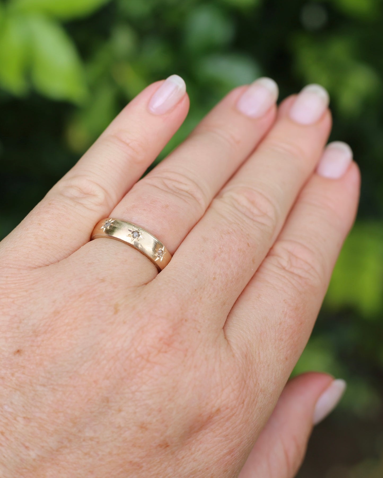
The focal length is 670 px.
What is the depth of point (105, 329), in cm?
15.3
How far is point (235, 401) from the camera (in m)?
0.159
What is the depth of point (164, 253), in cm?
16.9
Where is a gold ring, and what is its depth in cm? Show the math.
Location: (133, 239)
Edges: (99, 222), (171, 257)
Apparent size = √((171 - 99)² + (257 - 222)²) = 80 px
True size ≈ 2.0 cm
Depth = focal length × true size / apparent size = 670 × 2.0 / 80 = 16.8 cm
